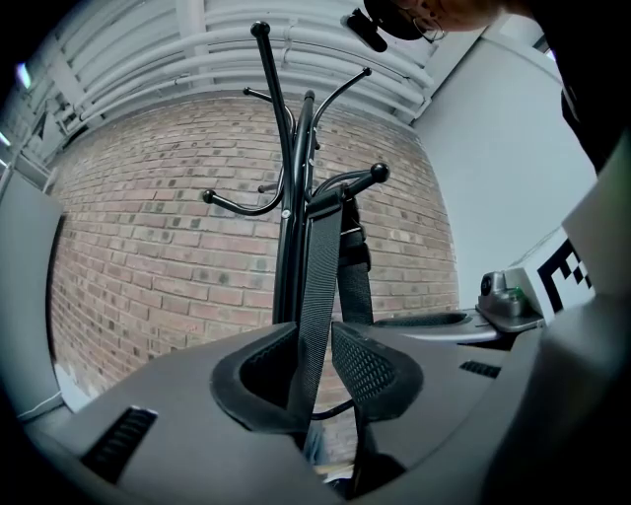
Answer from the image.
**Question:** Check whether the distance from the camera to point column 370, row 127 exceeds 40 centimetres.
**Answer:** Yes.

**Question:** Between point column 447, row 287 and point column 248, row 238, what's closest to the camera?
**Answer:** point column 248, row 238

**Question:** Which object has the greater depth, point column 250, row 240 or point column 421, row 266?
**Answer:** point column 421, row 266

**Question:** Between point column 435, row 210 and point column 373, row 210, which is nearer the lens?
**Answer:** point column 373, row 210

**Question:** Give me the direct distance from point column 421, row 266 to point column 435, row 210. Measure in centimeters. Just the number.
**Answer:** 40.9

